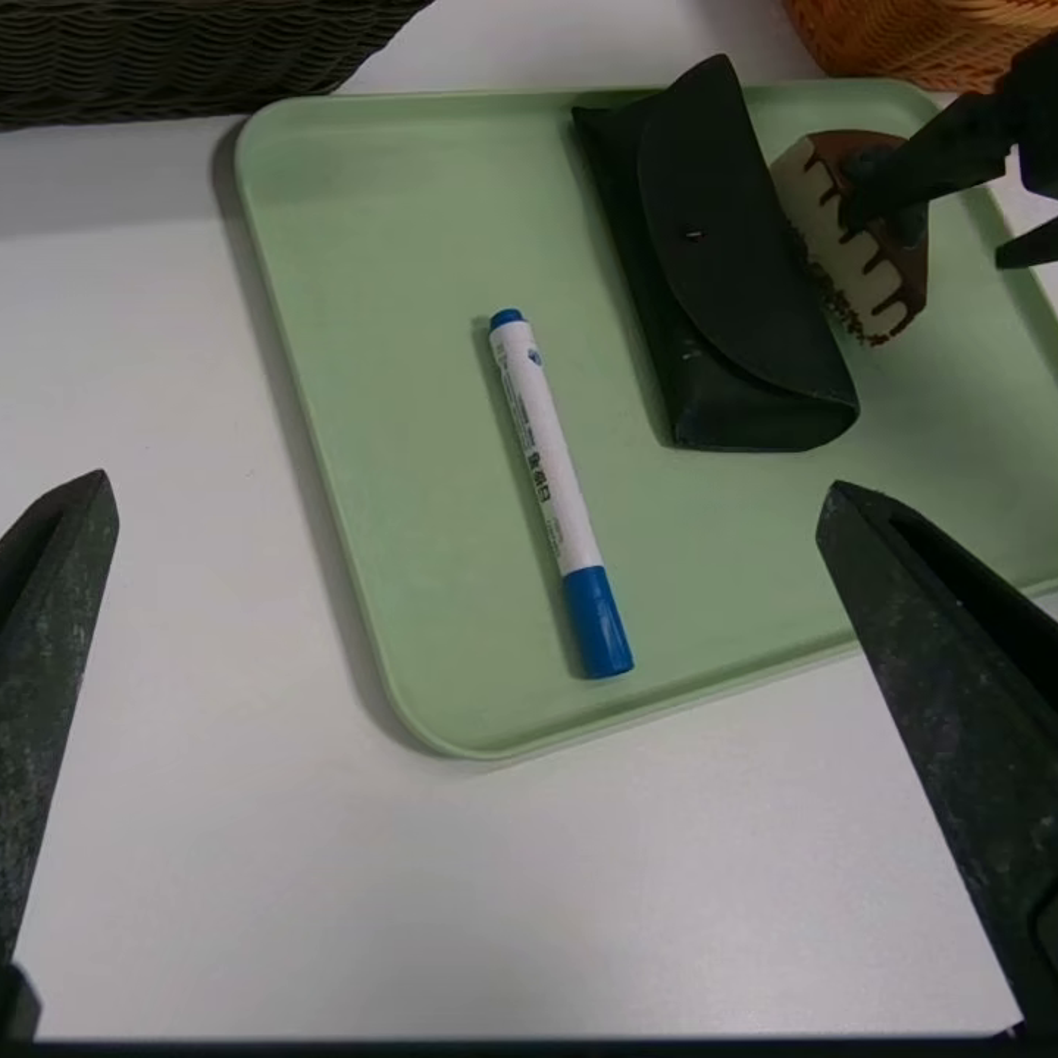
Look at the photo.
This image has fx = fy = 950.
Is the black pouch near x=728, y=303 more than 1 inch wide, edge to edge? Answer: Yes
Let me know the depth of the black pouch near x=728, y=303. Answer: Roughly 15 inches
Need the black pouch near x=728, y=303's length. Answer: Roughly 6 inches
